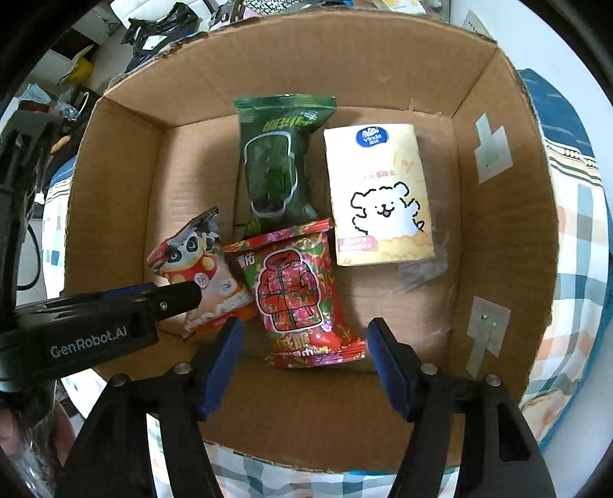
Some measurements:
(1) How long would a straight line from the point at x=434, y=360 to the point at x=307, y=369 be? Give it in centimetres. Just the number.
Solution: 11.3
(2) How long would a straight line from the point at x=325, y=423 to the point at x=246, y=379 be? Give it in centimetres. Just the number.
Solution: 7.3
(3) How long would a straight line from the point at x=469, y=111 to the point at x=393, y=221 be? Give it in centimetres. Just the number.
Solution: 12.6
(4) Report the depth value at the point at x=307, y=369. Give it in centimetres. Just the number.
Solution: 18.5
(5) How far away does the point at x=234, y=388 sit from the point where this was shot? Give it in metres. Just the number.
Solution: 0.151
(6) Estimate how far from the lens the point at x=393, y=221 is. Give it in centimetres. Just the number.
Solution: 13.3
